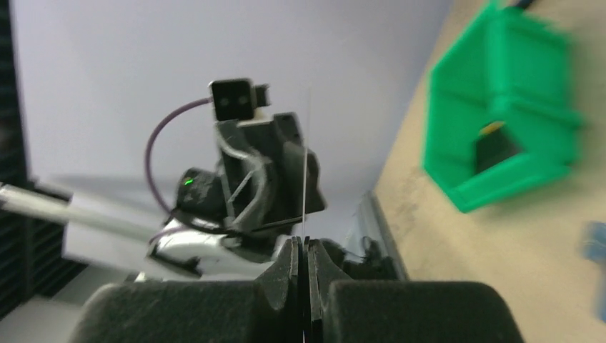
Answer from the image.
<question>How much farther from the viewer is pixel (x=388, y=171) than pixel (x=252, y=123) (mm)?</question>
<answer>~401 millimeters</answer>
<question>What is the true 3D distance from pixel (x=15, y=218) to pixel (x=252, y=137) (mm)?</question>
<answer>~2855 millimeters</answer>
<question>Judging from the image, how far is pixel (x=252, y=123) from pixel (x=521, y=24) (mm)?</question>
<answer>~258 millimeters</answer>
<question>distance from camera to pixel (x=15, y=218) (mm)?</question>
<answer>~2222 millimeters</answer>
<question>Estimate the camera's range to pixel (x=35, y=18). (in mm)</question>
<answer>~662 millimeters</answer>
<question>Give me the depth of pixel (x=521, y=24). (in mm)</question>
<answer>~273 millimeters</answer>
